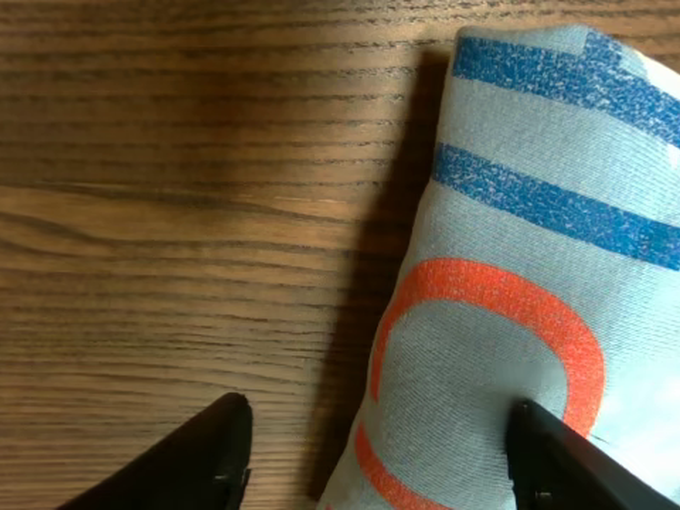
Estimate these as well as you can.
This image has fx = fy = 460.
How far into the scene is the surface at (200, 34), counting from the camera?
10.8 cm
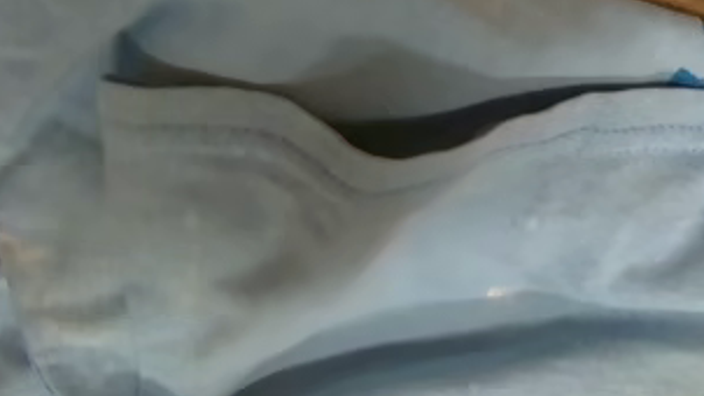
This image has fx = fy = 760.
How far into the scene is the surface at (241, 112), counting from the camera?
17.8 cm
